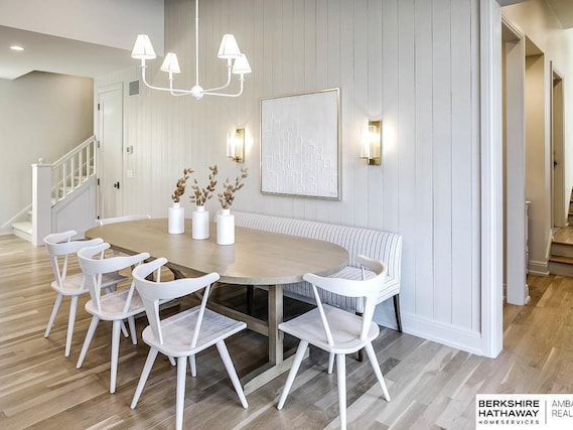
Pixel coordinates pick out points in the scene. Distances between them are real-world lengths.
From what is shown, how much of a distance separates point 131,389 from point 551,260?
469cm

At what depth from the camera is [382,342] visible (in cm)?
315

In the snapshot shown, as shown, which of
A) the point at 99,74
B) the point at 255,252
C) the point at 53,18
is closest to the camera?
the point at 255,252

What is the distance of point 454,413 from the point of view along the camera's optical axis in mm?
2254

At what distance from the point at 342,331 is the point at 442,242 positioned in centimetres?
130

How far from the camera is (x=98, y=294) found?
255cm

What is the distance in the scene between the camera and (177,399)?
6.84ft

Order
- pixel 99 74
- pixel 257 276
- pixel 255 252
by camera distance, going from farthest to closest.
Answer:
pixel 99 74 → pixel 255 252 → pixel 257 276

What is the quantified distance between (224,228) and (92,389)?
1269 mm

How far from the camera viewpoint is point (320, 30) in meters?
3.77

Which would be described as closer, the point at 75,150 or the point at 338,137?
the point at 338,137

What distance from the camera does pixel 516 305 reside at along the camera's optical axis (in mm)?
3968

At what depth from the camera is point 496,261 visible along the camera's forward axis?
9.66 ft

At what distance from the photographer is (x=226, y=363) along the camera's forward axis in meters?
2.32

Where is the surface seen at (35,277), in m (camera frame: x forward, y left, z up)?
(4.89, 2.83, -0.70)

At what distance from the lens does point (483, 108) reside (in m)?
2.86

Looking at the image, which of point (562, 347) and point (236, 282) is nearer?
point (236, 282)

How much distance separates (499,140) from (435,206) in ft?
2.04

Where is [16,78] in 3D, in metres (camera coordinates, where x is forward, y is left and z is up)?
(7.28, 4.53, 2.30)

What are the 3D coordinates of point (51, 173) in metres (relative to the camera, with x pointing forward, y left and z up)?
(6.74, 3.65, 0.64)

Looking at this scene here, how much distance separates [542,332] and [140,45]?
360cm

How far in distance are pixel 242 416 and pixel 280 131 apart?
2.68m
